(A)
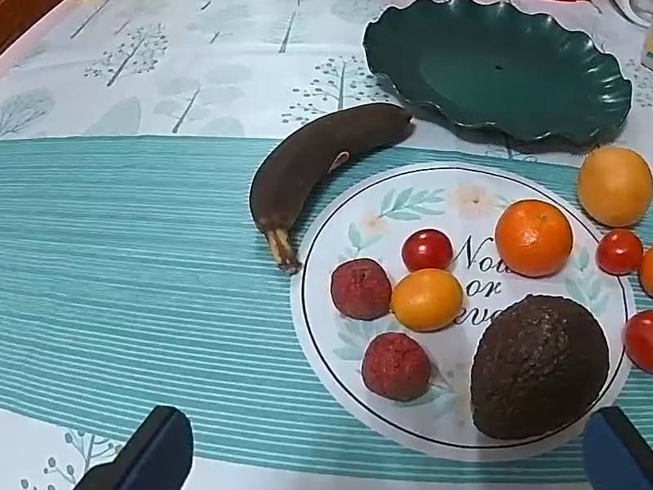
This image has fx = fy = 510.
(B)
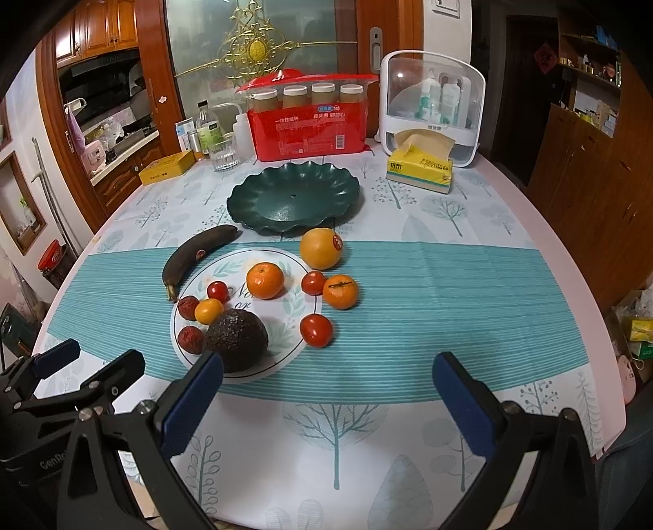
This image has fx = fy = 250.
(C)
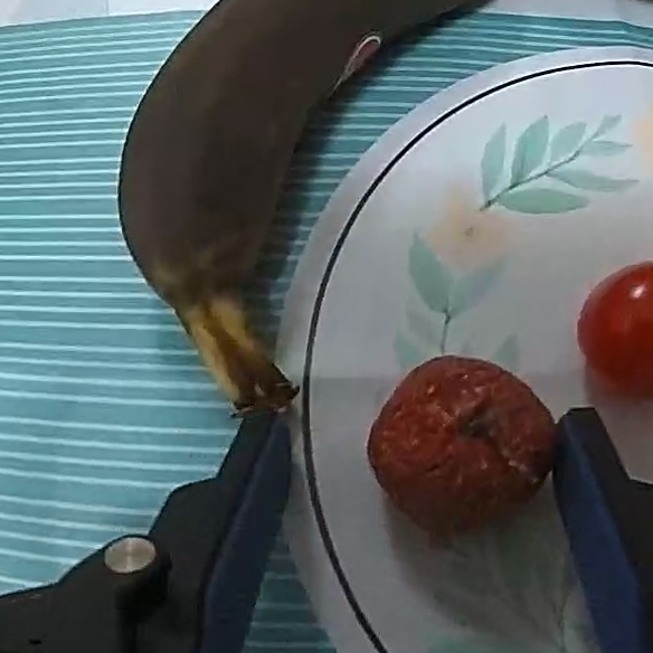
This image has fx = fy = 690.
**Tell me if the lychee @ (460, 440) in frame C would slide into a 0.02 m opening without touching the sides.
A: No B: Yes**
A

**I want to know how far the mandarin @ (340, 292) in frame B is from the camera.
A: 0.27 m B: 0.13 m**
A

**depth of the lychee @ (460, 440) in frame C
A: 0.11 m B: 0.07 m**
A

